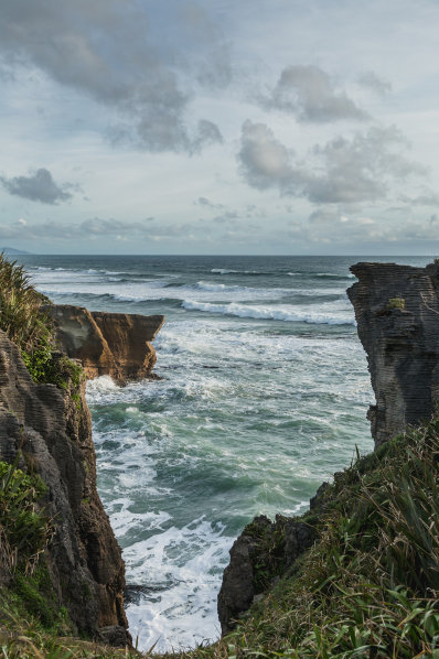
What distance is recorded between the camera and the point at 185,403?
18.7 meters

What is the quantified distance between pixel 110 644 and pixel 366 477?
351 cm

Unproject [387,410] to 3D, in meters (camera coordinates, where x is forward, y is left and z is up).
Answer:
(7.99, -2.46, -1.19)

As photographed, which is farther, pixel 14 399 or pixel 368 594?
pixel 14 399

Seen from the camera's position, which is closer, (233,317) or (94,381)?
(94,381)

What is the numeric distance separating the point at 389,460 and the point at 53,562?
3548 millimetres

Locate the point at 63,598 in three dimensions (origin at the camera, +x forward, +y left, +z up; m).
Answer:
(5.66, 1.62, -2.80)

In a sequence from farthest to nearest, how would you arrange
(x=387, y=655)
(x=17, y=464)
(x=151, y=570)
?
(x=151, y=570) → (x=17, y=464) → (x=387, y=655)

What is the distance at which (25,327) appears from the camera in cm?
749

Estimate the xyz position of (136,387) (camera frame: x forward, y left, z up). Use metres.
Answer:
(20.44, 3.12, -2.17)

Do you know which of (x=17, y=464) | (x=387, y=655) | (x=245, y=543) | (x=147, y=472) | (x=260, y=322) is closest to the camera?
(x=387, y=655)

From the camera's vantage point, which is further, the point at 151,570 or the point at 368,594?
the point at 151,570

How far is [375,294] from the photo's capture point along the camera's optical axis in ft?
26.3

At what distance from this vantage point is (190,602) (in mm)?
8637

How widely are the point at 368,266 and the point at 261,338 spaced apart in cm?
2356

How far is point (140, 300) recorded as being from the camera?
51.4 metres

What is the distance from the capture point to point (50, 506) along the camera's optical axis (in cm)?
579

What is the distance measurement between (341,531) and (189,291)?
5918 cm

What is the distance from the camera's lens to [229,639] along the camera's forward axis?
374 cm

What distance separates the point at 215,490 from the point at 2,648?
962 cm

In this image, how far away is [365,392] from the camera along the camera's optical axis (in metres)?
19.8

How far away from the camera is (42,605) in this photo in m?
4.93

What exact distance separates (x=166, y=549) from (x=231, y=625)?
4116 millimetres
